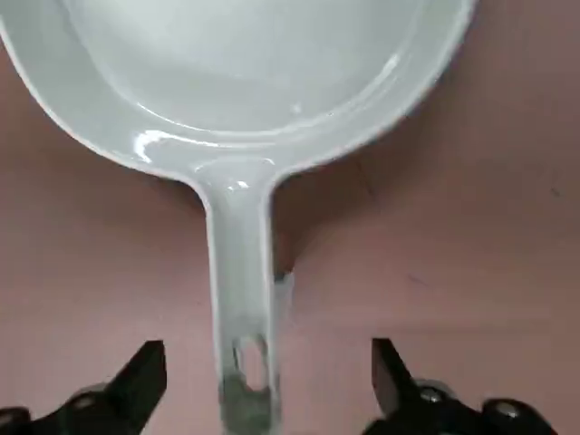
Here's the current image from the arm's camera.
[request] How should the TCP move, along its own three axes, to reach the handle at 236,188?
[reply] Left 2.0 cm, up 6.7 cm, forward 3.5 cm.
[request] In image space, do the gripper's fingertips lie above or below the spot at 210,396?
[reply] Above.
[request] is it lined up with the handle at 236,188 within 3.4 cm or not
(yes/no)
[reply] No.
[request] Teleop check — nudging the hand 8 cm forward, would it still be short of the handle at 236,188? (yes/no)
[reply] No.
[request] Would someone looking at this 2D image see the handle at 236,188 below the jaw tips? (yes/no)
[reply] No.
